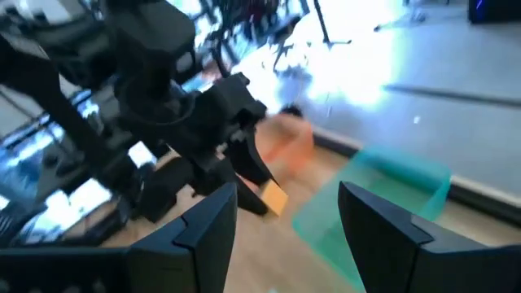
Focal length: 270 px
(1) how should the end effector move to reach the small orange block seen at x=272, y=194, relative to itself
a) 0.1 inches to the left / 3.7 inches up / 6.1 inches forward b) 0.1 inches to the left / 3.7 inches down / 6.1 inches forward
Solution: b
